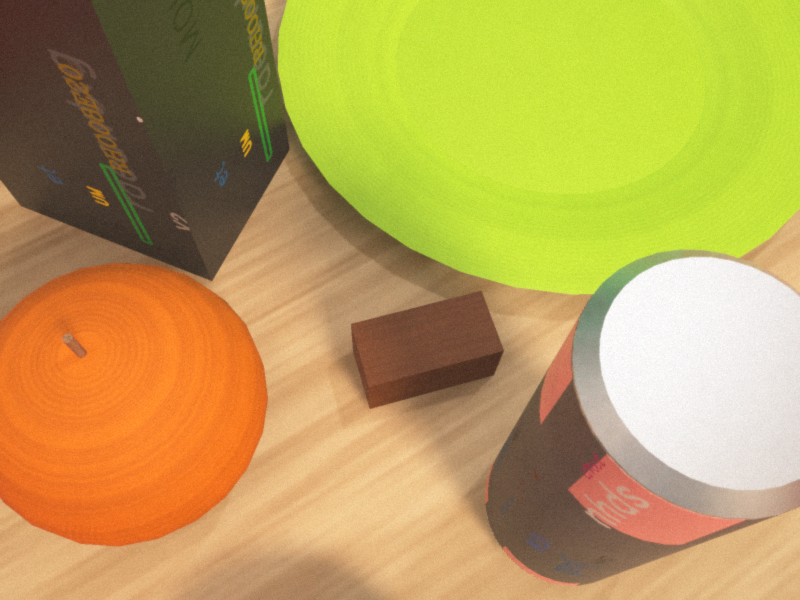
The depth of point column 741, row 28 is 13 inches.
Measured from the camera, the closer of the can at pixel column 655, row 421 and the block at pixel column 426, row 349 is the can.
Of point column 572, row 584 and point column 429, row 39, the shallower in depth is point column 572, row 584.
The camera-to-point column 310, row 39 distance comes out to 13 inches.
